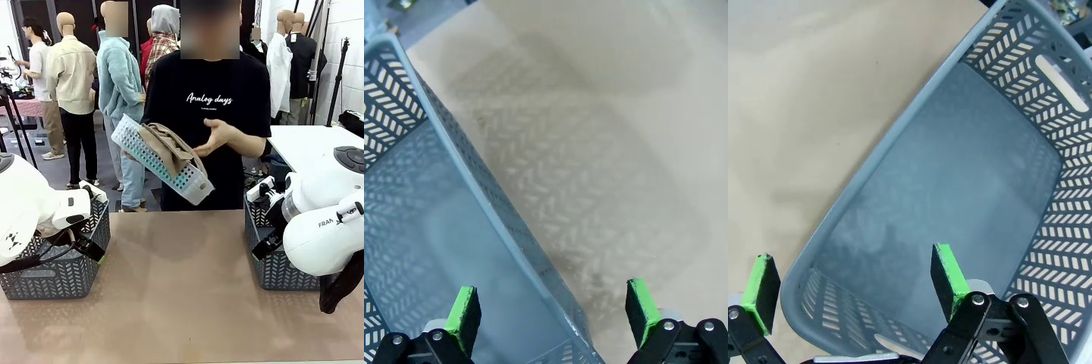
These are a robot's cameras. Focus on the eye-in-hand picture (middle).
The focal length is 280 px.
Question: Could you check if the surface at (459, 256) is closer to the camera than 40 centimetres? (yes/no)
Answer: Yes

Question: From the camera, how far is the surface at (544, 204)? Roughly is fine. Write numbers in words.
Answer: Twenty-six centimetres

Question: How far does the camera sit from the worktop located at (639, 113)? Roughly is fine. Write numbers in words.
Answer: Twenty-six centimetres

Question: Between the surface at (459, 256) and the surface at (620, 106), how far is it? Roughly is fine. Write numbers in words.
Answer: Twenty-two centimetres

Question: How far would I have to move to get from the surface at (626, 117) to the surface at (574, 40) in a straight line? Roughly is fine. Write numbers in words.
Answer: Twelve centimetres

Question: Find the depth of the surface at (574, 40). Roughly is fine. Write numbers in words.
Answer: Twenty-nine centimetres

